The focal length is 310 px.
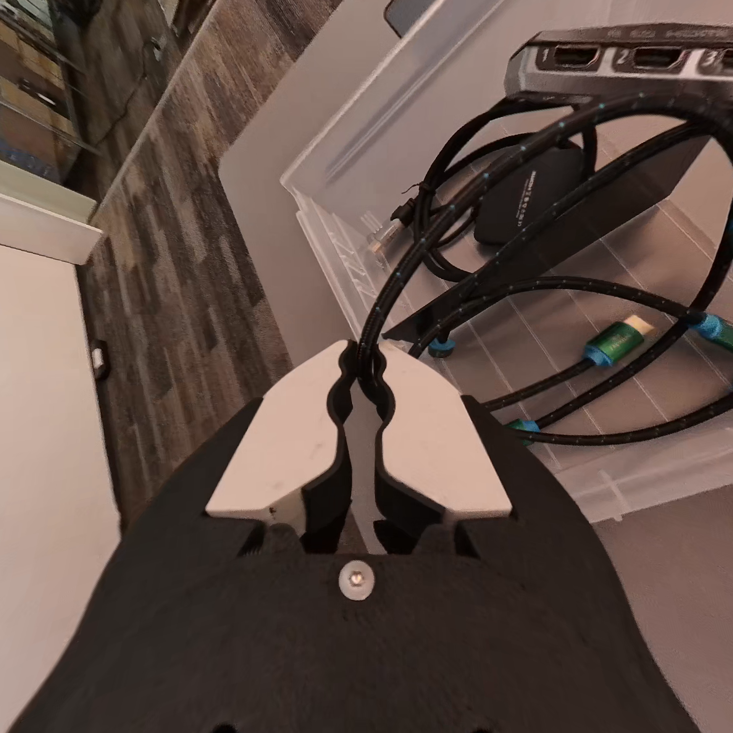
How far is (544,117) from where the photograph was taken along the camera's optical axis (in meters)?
0.239

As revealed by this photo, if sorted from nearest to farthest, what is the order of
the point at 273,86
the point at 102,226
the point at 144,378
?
the point at 273,86
the point at 144,378
the point at 102,226

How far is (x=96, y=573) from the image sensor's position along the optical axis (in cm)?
170.9

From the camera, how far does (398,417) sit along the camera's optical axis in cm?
8.7

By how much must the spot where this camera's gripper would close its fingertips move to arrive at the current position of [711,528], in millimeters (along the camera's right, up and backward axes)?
(202, -104, -36)

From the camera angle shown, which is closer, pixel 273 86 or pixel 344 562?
pixel 344 562

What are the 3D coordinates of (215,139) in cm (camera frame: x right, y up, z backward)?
(-84.7, 126.8, -172.1)

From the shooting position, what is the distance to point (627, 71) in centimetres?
11.3

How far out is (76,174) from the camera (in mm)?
2709

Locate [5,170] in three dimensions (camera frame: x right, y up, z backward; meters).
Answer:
(-2.482, 1.352, -2.117)

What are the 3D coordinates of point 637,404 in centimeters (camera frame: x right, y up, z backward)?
(17.7, -2.5, -20.0)

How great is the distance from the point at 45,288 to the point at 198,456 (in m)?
3.256

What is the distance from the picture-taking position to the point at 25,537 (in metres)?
1.584

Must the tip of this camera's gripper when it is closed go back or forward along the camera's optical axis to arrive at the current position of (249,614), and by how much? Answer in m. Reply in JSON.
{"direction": "back", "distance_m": 0.098}

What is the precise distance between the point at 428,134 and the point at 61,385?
2759 millimetres

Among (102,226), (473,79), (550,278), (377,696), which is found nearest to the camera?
(377,696)

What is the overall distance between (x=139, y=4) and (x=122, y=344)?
8.669 feet

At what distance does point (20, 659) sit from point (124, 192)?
9.084 feet

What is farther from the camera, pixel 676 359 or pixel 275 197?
pixel 275 197

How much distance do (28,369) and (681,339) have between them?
115.59 inches

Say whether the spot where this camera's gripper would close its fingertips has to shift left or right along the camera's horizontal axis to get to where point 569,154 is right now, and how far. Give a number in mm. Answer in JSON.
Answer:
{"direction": "right", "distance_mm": 136}

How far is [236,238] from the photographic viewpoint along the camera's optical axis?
1.570 metres

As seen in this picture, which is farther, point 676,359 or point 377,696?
point 676,359

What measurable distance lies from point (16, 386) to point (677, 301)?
286.5 cm

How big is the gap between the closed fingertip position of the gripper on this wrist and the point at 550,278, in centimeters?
11.3

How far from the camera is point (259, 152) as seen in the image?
1.317 ft

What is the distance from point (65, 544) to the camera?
1.679 m
